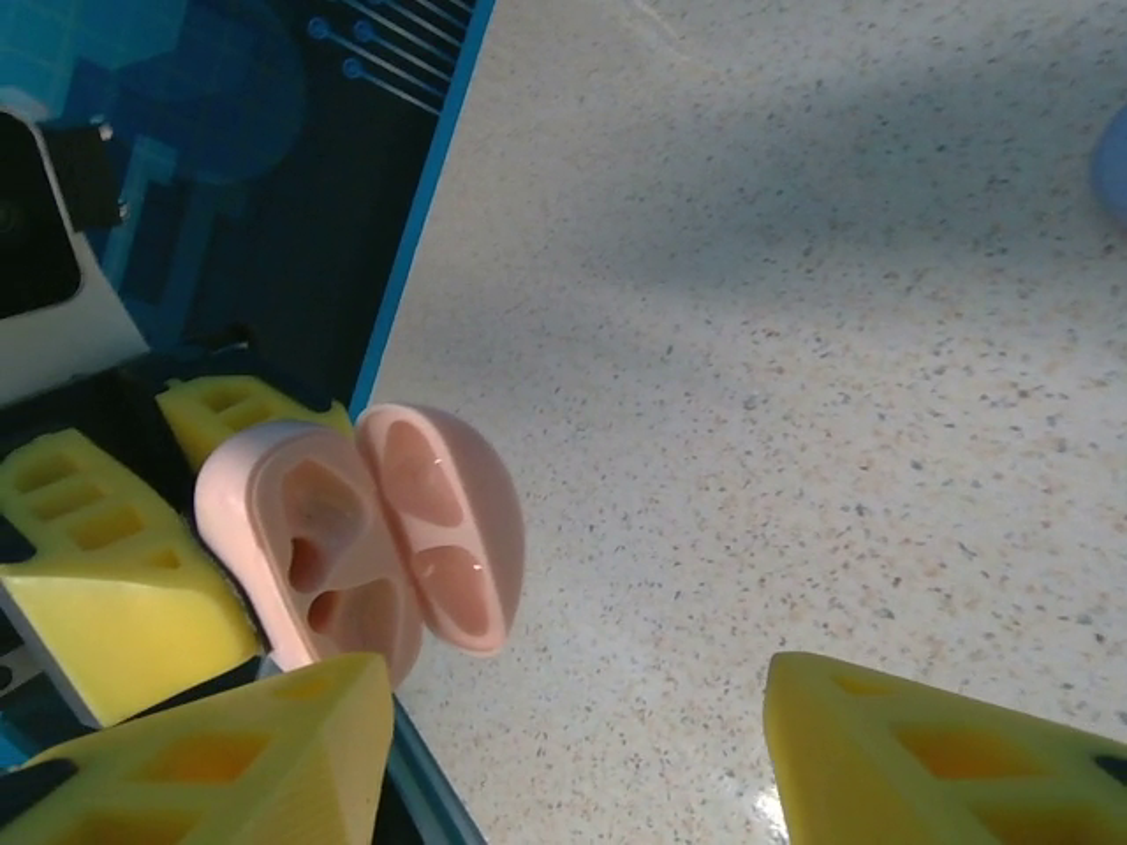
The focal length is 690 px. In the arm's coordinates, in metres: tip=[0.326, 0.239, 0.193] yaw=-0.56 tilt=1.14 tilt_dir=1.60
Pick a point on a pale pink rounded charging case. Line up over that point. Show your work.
Pale pink rounded charging case: at (358, 541)
Spot straight below the gripper: (1052, 698)
Error right in the image ≈ -0.033 m
Error up in the image ≈ 0.023 m
Image right, in the arm's axes = (cos(yaw), sin(yaw)) = (cos(-0.56), sin(-0.56)) = (0.847, -0.531)
Image up, in the arm's axes = (-sin(yaw), cos(yaw)) = (0.531, 0.847)
Move = error right × image right + error up × image up = -0.033 × (0.847, -0.531) + 0.023 × (0.531, 0.847) = (-0.016, 0.037) m
Target = tip + move = (0.326, 0.239) + (-0.016, 0.037) = (0.310, 0.276) m
Distance to move = √((-0.016)² + 0.037²) = 0.040 m
Lined up before moving (within 0.02 m)? 0.040 ≥ 0.02, so no
